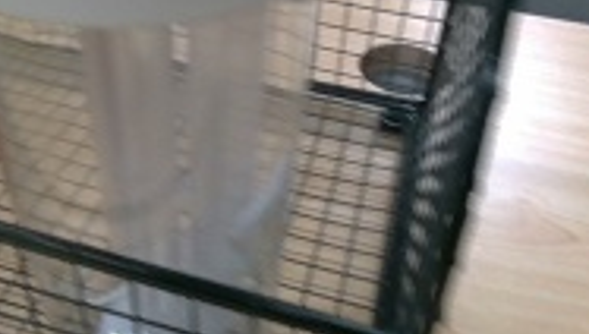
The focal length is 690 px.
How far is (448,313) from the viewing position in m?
0.260

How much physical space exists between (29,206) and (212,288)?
0.045 m

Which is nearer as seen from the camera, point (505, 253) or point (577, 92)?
point (505, 253)

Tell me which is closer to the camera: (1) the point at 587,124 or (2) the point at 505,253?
(2) the point at 505,253

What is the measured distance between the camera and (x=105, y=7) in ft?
0.324

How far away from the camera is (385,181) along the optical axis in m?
0.304

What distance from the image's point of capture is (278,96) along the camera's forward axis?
134mm

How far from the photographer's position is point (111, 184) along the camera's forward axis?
13.2cm

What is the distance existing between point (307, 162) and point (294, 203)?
0.086ft

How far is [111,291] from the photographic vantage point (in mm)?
155

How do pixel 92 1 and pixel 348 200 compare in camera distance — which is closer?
pixel 92 1

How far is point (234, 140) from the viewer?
0.133 meters

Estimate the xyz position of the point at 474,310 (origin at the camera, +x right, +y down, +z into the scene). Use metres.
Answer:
(0.066, 0.053, 0.261)

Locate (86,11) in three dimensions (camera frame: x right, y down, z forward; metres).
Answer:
(-0.031, -0.023, 0.099)

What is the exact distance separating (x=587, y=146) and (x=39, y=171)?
0.279 meters

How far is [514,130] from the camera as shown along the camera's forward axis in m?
0.342

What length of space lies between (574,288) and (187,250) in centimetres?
18.3

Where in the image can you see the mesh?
(429, 168)
